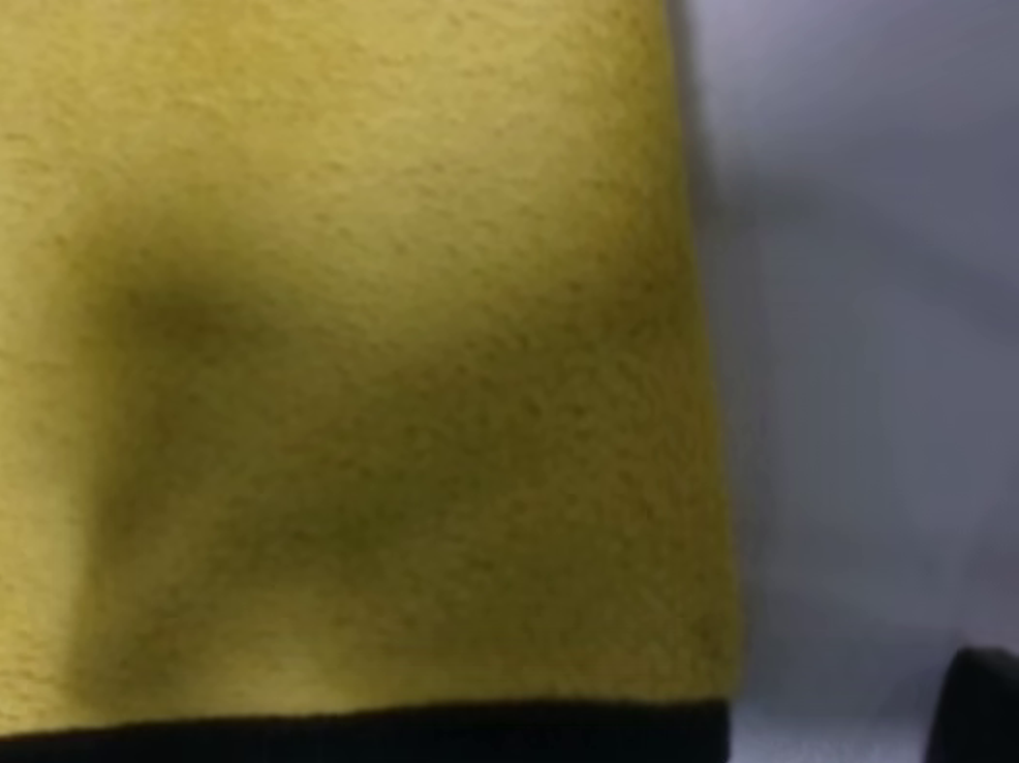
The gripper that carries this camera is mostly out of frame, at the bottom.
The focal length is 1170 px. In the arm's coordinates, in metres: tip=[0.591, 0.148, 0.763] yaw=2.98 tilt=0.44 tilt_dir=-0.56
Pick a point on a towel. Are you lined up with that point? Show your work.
Towel: at (250, 419)
Going straight down, the gripper lands at: (467, 727)
Gap right in the image ≈ -0.026 m
Gap up in the image ≈ 0.033 m
Image right, in the arm's axes = (cos(yaw), sin(yaw)) = (cos(2.98), sin(2.98)) = (-0.987, 0.161)
Image up, in the arm's axes = (-sin(yaw), cos(yaw)) = (-0.161, -0.987)
Move = gap right * image right + gap up * image up = -0.026 * (-0.987, 0.161) + 0.033 * (-0.161, -0.987) = (0.020, -0.037) m
Goal = tip + move = (0.591, 0.148) + (0.020, -0.037) = (0.611, 0.111) m
Length of the move = sqrt(0.020^2 + (-0.037)^2) = 0.042 m
Lined up (within 0.02 m)? 0.042 >= 0.02, so no
